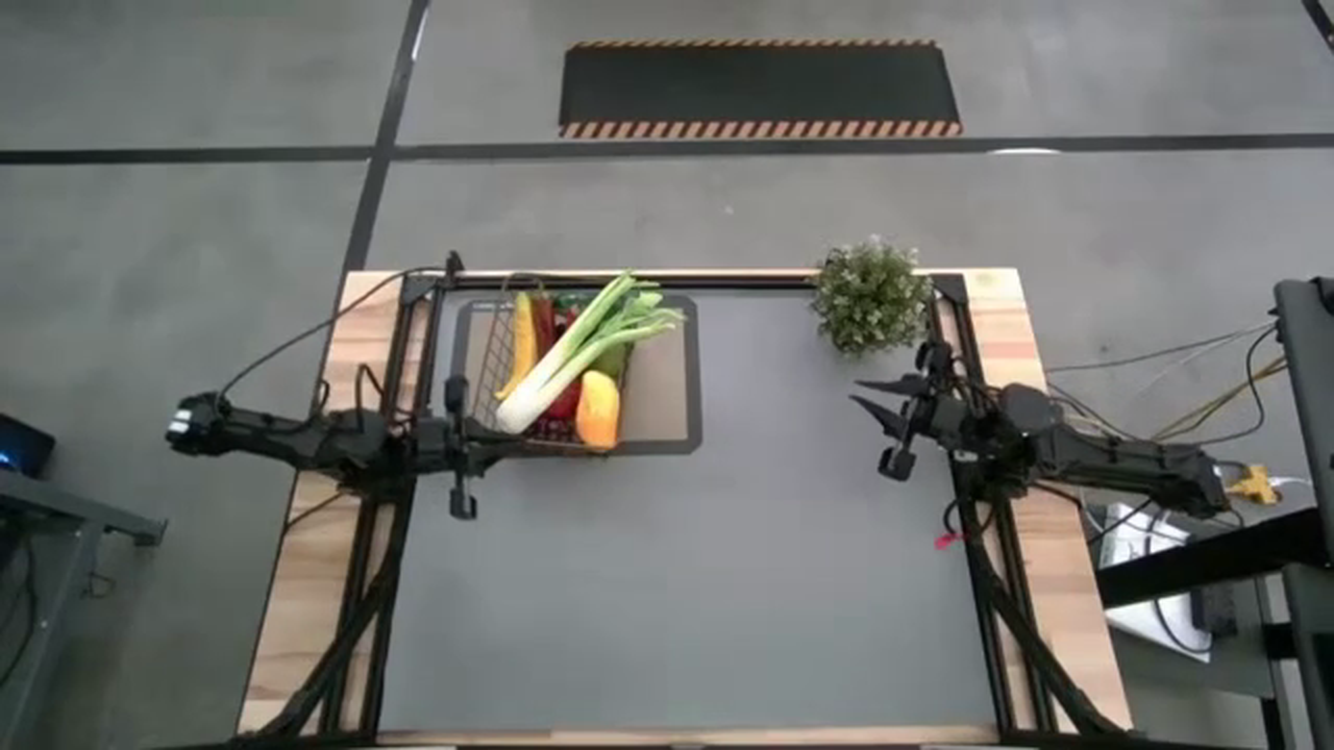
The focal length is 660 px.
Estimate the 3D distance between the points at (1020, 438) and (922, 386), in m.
0.131
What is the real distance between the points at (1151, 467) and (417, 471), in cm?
93.6
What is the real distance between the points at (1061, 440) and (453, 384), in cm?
79.5
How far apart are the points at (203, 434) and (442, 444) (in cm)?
35.7
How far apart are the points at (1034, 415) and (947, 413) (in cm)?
9.7
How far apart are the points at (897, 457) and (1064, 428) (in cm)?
22.2
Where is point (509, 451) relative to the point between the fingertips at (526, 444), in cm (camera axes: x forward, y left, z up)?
-1.3, 1.9, -0.7
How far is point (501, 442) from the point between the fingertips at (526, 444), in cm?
3.3
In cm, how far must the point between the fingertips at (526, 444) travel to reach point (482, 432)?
6.0
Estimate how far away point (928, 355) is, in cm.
85.6
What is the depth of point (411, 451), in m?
0.854
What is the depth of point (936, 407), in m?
0.807
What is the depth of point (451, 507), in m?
0.837
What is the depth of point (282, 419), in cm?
87.1
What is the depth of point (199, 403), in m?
0.866
